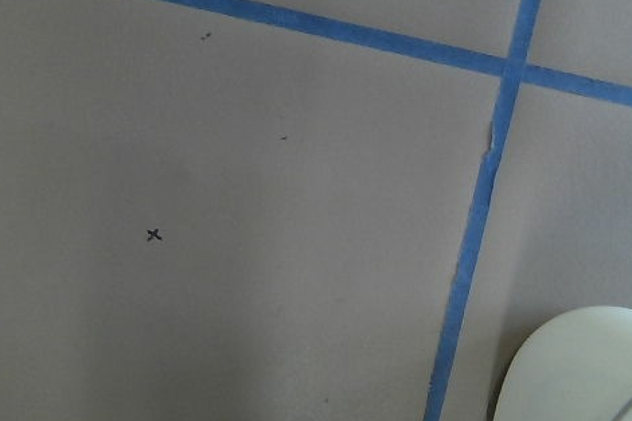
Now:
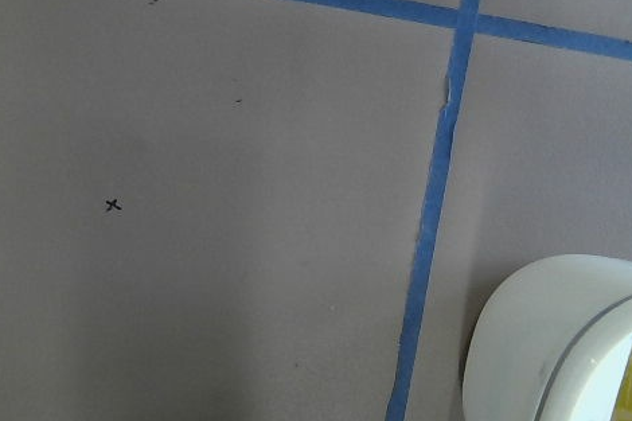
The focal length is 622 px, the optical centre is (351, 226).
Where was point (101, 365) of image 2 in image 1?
[134, 391]
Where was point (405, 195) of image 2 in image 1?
[443, 238]
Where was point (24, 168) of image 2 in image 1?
[69, 195]
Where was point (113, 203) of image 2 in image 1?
[154, 233]
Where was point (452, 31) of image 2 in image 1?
[498, 79]
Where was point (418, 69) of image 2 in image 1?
[464, 115]
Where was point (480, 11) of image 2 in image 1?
[528, 61]
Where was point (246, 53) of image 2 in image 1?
[295, 91]
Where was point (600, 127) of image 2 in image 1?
out of view
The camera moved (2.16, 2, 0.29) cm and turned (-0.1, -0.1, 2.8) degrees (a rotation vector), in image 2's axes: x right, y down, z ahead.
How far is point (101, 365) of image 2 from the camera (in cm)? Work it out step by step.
In image 1: (134, 391)
Lens distortion: small
Corrected for the turn = (134, 391) rotated by (0.1, 0.1, -2.8) degrees = (144, 400)
Shift in x = 144 − 101 = 43 px
Pixels from centre = 144 − 351 = -207 px
Depth = (focal length × move right − pixels from centre × move ahead) / shift = (622 × 2.16 − (-207) × 0.29) / 43 = (1343.52 − (-60.03)) / 43 = 1403.55 / 43 = 32.6 cm
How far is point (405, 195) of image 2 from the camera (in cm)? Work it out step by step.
In image 1: (443, 238)
Lens distortion: small
Corrected for the turn = (443, 238) rotated by (0.1, 0.1, -2.8) degrees = (445, 232)
Shift in x = 445 − 405 = 40 px
Pixels from centre = 445 − 351 = 94 px
Depth = (focal length × move right − pixels from centre × move ahead) / shift = (622 × 2.16 − 94 × 0.29) / 40 = (1343.52 − 27.26) / 40 = 1316.26 / 40 = 32.9 cm
